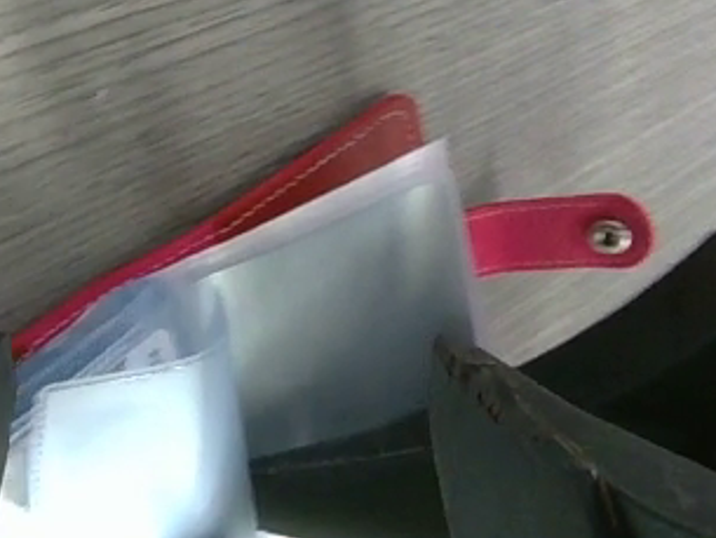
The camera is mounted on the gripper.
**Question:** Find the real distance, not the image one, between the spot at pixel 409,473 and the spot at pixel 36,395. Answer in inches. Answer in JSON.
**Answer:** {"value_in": 2.9}

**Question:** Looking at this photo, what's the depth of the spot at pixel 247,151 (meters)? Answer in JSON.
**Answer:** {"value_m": 0.186}

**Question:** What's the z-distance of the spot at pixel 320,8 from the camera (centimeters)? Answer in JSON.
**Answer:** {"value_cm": 18.8}

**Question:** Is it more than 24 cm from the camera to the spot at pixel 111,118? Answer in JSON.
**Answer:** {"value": false}

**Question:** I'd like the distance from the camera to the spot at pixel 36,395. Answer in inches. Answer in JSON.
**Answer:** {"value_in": 6.3}

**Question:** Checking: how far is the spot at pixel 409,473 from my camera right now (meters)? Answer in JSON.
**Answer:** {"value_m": 0.185}

